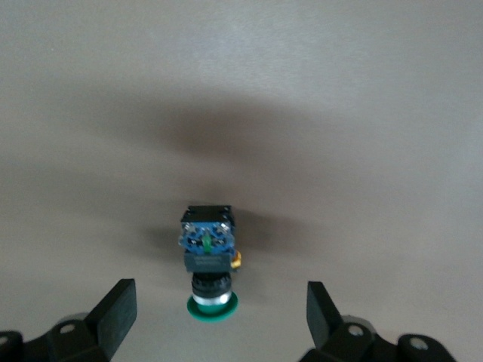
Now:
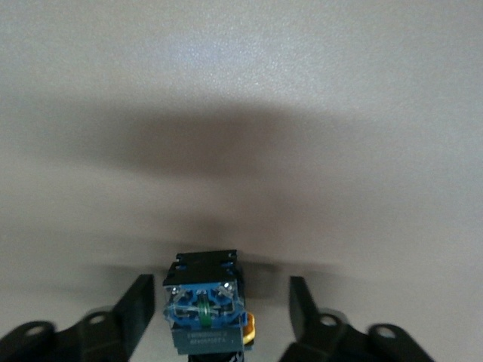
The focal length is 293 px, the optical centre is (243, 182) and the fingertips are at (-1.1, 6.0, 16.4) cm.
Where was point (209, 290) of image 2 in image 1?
[211, 228]
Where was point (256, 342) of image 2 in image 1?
[241, 273]
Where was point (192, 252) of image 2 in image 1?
[199, 205]
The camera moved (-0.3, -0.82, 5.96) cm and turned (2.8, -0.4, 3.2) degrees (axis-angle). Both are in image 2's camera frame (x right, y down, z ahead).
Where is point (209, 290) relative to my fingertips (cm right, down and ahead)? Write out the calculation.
Same point in image 1: (211, 228)
Lens distortion: small
Corrected for the turn = (211, 228) rotated by (-2.8, 0.4, -3.2) degrees = (216, 244)
Parallax in y = 244 - 290 = -46 px
Pixels from centre = 244 - 182 = 62 px
Depth = (focal length · move down - pixels from centre · move ahead) / parallax = (293 · (-0.82) - 62 · 5.96) / (-46) = (-240.26 - 369.52) / (-46) = -609.78 / (-46) = 13.3 cm
Right of the camera = (x - centre x) · depth / focal length = (209 - 243) · 13.3 / 293 = -1.5 cm
Down from the camera = (y - centre y) · depth / focal length = (290 - 182) · 13.3 / 293 = 4.9 cm
Offset = (right, down, depth) - fingertips = (-1.5, 4.9, 13.3) - (-1.1, 6.0, 16.4) = (-0.4, -1.1, -3.1) cm
Between the fingers? maybe
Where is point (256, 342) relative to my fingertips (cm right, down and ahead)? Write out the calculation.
Same point in image 1: (241, 273)
Lens distortion: small
Corrected for the turn = (241, 273) rotated by (-2.8, 0.4, -3.2) degrees = (249, 289)
Parallax in y = 289 - 342 = -53 px
Pixels from centre = 289 - 182 = 107 px
Depth = (focal length · move down - pixels from centre · move ahead) / parallax = (293 · (-0.82) - 107 · 5.96) / (-53) = (-240.26 - 637.72) / (-53) = -877.98 / (-53) = 16.6 cm
Right of the camera = (x - centre x) · depth / focal length = (256 - 243) · 16.6 / 293 = 0.7 cm
Down from the camera = (y - centre y) · depth / focal length = (342 - 182) · 16.6 / 293 = 9.1 cm
Offset = (right, down, depth) - fingertips = (0.7, 9.1, 16.6) - (-1.1, 6.0, 16.4) = (1.8, 3.1, 0.2) cm
Between the fingers? no
